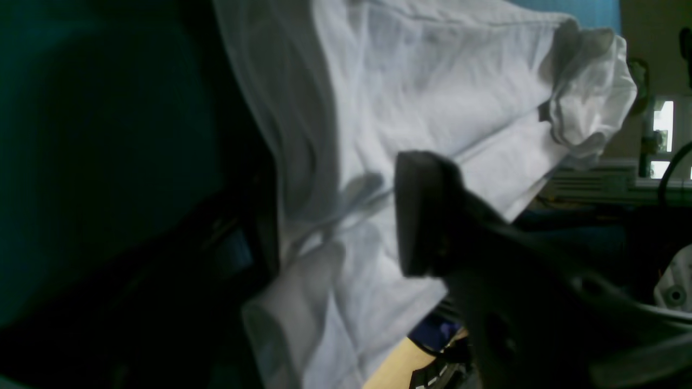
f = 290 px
The direct distance between the surface at (389, 92) and the surface at (421, 120) works out to 30 millimeters.
From the lens, the surface at (389, 92) is about 153 millimeters away.
The surface at (325, 85) has a depth from the camera of 114 millimeters.
Given the surface at (191, 51) and the surface at (421, 120), the farther one from the lens is the surface at (421, 120).
Looking at the surface at (161, 47) and the surface at (498, 45), what sits nearer the lens is the surface at (161, 47).
